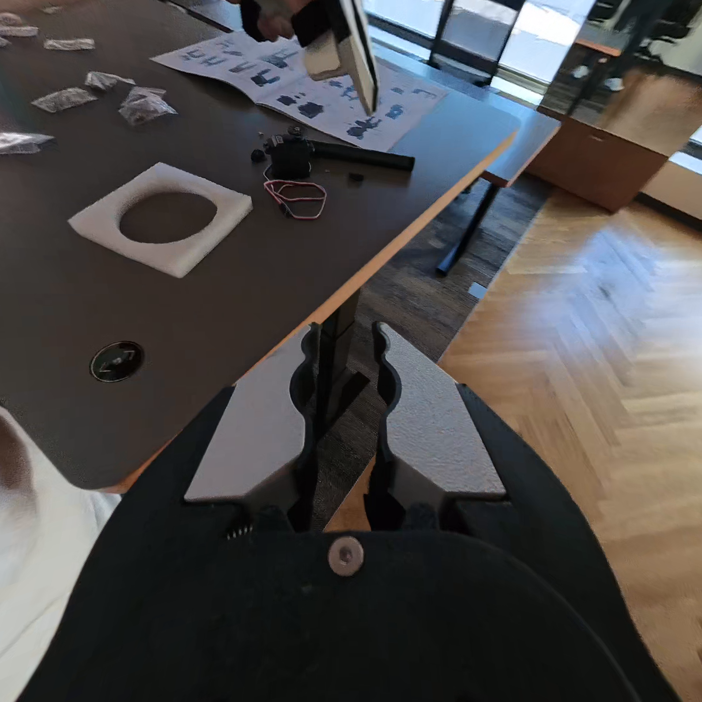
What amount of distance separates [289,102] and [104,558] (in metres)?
0.567

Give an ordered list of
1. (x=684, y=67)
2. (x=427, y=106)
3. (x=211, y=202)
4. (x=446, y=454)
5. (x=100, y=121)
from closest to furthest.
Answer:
(x=446, y=454) → (x=211, y=202) → (x=100, y=121) → (x=427, y=106) → (x=684, y=67)

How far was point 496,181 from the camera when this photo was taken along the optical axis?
120.7 cm

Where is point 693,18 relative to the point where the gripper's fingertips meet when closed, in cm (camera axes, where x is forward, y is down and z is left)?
(144.2, -178.6, -185.8)

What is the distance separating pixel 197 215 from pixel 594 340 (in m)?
2.076

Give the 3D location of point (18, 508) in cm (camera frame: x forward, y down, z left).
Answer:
(21.1, 11.2, 23.8)

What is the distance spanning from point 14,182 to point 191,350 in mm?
282

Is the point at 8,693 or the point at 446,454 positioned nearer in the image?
the point at 446,454

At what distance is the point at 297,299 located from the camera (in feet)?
0.873

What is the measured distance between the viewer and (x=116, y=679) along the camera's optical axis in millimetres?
38

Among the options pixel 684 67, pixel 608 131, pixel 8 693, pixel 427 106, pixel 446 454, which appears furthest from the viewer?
pixel 608 131

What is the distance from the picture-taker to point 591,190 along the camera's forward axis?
2322mm

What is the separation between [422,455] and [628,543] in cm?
171.9

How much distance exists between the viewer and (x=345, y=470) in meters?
1.189

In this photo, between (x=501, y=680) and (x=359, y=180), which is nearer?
(x=501, y=680)

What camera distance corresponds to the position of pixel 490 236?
2.040 m

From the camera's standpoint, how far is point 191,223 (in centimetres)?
29.7

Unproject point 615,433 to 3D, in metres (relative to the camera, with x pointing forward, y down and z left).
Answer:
(1.406, 0.395, -1.265)

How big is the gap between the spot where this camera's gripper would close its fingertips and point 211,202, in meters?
0.264

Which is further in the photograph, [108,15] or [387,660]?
[108,15]

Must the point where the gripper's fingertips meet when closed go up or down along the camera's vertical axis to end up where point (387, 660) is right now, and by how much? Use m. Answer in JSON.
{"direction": "down", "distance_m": 0.055}

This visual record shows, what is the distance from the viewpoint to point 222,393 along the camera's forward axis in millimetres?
92

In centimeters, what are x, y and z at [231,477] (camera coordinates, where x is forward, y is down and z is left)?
(6.7, 2.9, 2.7)

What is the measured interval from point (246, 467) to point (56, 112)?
21.88 inches

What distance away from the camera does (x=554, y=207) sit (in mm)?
2306

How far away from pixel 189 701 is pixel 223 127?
0.516 m

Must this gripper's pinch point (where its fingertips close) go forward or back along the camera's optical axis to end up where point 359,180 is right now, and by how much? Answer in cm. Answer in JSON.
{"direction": "forward", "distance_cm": 21.3}
